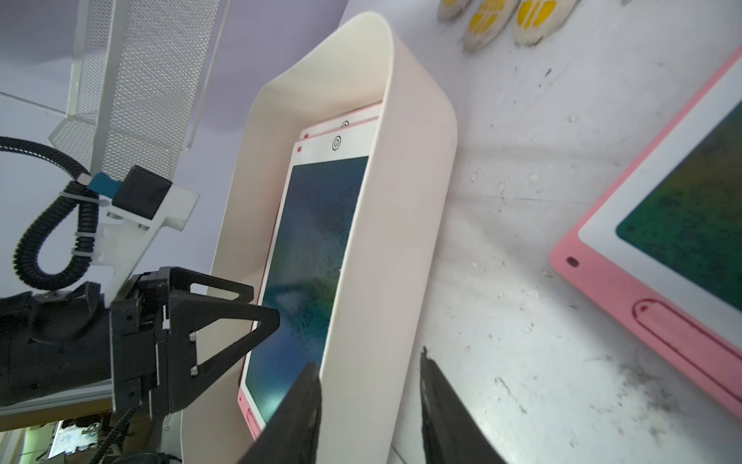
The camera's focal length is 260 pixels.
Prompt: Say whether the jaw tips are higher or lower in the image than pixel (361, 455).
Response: Higher.

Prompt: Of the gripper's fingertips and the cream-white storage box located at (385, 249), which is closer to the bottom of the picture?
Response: The gripper's fingertips.

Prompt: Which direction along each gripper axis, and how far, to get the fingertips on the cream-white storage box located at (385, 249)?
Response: Right: 0.9 centimetres, up: 2.2 centimetres and forward: 4.8 centimetres.

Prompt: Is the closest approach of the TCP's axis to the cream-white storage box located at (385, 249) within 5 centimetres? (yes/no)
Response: Yes.

